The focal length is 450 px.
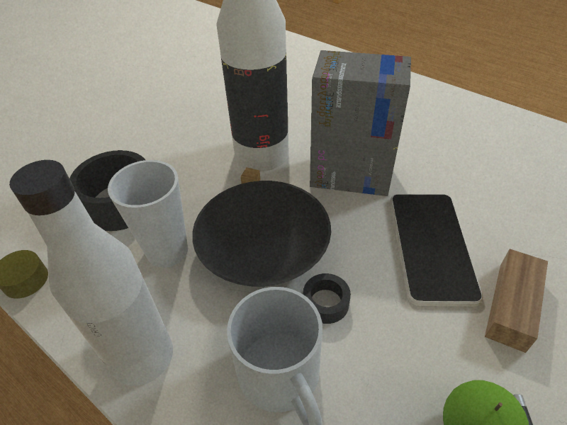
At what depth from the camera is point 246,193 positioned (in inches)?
21.16

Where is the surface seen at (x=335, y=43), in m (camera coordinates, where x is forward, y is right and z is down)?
(2.221, 0.259, -0.841)

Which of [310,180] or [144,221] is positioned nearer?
[144,221]

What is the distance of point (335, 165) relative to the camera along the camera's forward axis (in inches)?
21.33

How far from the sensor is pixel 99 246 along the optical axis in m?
0.30

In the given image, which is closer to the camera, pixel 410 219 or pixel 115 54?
pixel 410 219

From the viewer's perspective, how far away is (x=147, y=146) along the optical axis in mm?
645

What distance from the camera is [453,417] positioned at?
1.118ft

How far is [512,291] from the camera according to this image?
43.0 cm

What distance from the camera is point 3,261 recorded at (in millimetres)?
478

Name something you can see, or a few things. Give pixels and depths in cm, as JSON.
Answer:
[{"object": "block", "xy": [517, 301], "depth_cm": 42.3}, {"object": "cap", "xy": [22, 274], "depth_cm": 46.6}, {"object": "mug", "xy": [278, 344], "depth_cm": 42.6}, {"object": "phone", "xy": [434, 251], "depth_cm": 49.1}]

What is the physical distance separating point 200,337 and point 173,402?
0.06m

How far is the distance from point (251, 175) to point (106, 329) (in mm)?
287

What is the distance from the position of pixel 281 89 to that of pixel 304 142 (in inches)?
4.97

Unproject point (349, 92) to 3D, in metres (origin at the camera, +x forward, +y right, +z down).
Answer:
(0.466, 0.069, -0.125)

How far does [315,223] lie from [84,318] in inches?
10.56

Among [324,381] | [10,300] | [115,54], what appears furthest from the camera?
[115,54]

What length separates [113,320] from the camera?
0.33m
